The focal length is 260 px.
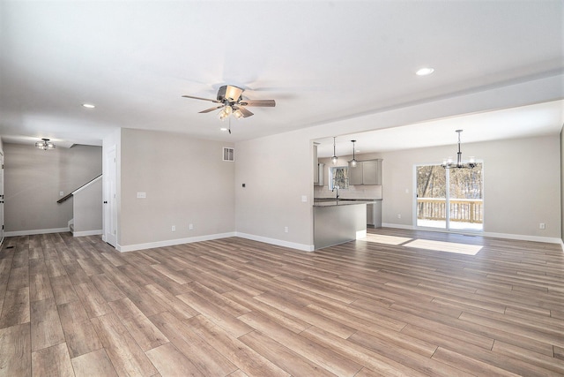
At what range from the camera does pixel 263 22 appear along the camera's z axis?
6.41 ft

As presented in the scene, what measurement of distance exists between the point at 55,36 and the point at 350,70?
8.59ft

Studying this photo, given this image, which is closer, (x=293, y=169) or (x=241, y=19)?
(x=241, y=19)

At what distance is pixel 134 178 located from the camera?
546 cm

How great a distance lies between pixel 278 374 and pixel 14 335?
7.78 ft

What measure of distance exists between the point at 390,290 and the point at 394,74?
2.56 metres

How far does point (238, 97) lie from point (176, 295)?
250 centimetres

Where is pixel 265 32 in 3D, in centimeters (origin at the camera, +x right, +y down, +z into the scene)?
(-13, -124, 207)

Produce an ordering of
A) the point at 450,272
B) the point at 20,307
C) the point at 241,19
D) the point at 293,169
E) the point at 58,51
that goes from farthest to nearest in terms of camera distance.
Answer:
the point at 293,169, the point at 450,272, the point at 20,307, the point at 58,51, the point at 241,19

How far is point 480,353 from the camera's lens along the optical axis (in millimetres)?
2012

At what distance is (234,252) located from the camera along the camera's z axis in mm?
5301

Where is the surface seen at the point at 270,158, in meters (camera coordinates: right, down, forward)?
(-0.26, -0.71, 6.18)

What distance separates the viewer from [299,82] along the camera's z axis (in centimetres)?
304

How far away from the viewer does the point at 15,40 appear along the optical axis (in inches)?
84.6

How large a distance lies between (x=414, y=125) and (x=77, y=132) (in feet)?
23.6

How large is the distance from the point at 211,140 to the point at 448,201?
6.97 metres

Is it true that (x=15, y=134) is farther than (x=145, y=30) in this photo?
Yes

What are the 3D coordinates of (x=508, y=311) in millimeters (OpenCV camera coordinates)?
(2354, 1271, 2701)

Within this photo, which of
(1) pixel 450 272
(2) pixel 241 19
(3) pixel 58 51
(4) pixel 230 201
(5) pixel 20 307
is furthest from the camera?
(4) pixel 230 201

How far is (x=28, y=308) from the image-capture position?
279 centimetres

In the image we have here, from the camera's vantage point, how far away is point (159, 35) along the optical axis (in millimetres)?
2109

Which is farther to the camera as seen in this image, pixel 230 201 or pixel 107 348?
pixel 230 201

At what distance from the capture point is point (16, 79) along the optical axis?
2.89m
